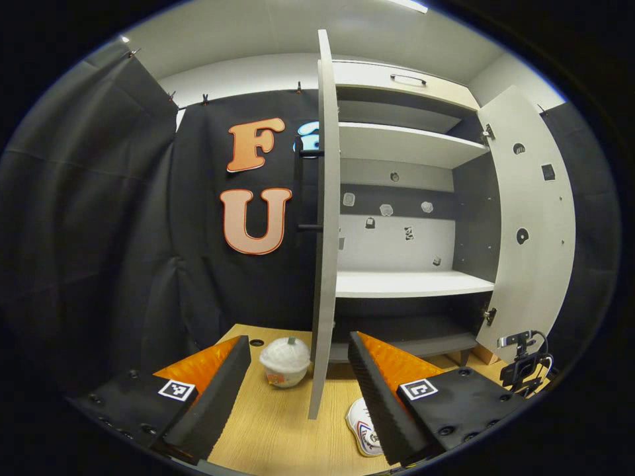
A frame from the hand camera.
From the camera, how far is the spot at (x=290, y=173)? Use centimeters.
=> 81.7 centimeters.
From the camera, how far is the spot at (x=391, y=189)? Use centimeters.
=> 68.8 centimeters.
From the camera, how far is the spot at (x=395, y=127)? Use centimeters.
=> 47.4 centimeters.
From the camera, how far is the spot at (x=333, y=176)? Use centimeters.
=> 20.8 centimeters.
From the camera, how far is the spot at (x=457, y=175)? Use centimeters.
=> 64.8 centimeters.
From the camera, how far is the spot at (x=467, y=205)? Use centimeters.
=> 59.7 centimeters.
